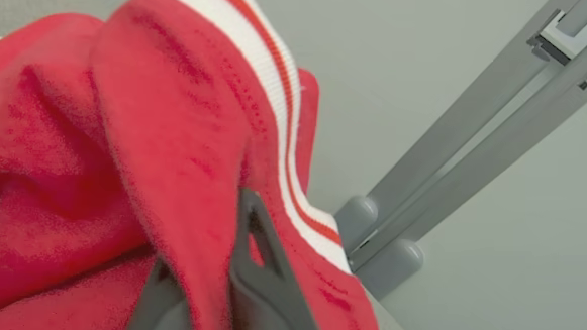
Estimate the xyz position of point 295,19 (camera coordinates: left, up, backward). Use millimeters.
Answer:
(-1, 161, -562)

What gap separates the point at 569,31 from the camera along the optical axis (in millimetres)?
448

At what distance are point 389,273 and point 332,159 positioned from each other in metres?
0.145

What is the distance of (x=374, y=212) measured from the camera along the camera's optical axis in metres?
0.586

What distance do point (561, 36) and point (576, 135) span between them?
8.4 centimetres

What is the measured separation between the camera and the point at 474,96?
0.498m

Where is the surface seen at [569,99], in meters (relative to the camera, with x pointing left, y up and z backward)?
(-0.227, 0.055, -0.460)

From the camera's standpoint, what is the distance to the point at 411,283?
0.586 m

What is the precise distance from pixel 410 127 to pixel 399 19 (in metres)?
0.108

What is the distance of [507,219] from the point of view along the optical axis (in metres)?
0.515

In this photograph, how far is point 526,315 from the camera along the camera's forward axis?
1.744 feet

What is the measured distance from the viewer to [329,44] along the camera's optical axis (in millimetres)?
550

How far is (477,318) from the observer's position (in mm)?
560

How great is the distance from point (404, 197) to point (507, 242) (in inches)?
4.10
